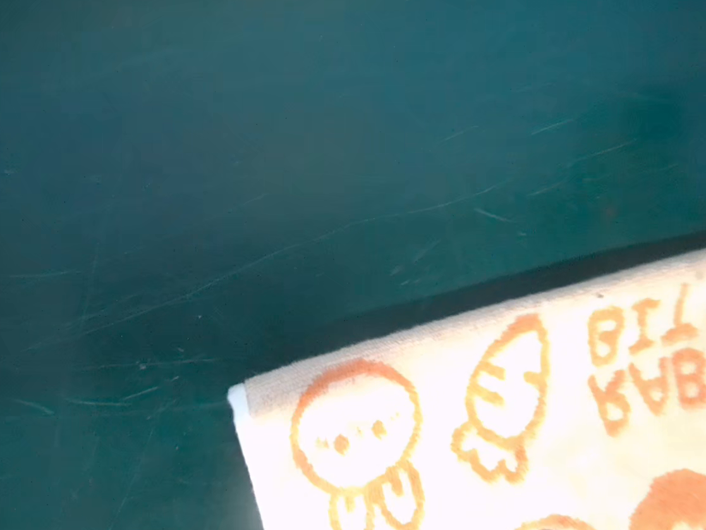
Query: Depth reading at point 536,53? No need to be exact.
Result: 19 cm.
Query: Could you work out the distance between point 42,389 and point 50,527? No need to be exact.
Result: 5 cm.
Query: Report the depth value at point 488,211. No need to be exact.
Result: 18 cm.
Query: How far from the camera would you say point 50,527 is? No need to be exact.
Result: 14 cm.
